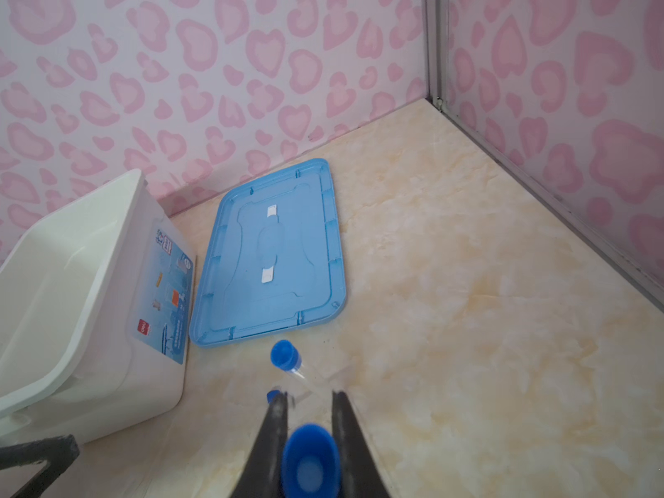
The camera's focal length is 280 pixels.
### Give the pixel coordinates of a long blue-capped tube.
(311, 459)

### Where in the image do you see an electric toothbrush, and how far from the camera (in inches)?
This image doesn't seem to have an electric toothbrush in it.

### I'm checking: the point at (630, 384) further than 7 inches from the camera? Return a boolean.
True

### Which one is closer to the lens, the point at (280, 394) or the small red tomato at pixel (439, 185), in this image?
There isn't a small red tomato in this view.

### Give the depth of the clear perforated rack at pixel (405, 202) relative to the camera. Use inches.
This photo doesn't show any clear perforated rack.

